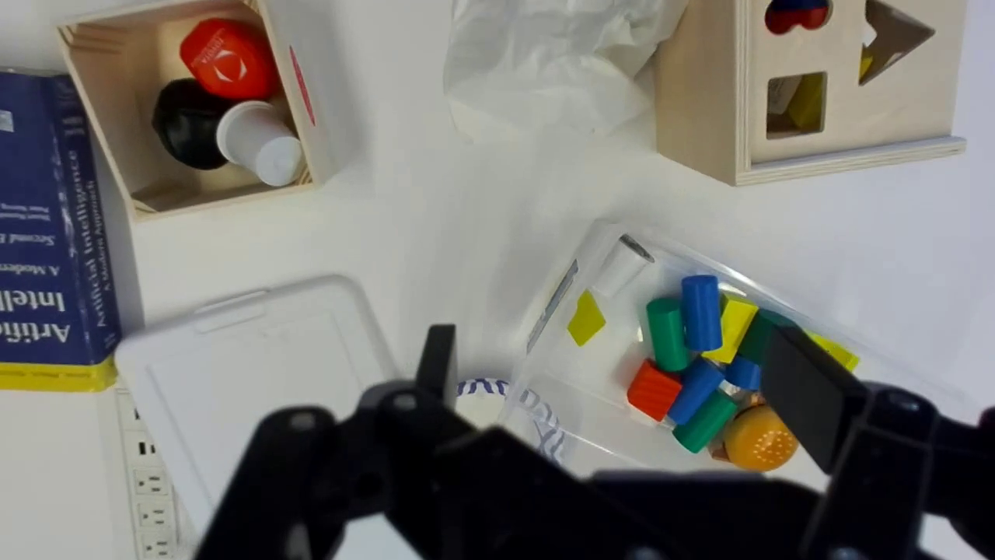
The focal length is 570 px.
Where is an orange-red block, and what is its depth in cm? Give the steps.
Location: (654, 390)
Edges: (633, 378), (673, 402)
Size in pixels = √((673 - 633)² + (402 - 378)²) = 47 px
Physical size ≈ 4.1 cm
Depth = focal length · physical size / size in pixels = 570 · 4.1 / 47 = 49.7 cm
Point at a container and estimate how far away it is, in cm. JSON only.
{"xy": [580, 401], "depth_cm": 54.1}
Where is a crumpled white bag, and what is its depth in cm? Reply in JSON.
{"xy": [560, 69], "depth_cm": 38.8}
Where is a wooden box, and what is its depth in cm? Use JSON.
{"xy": [113, 112], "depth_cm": 38.8}
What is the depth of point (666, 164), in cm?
47.0
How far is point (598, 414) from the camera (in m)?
0.547
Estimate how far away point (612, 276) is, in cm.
46.2
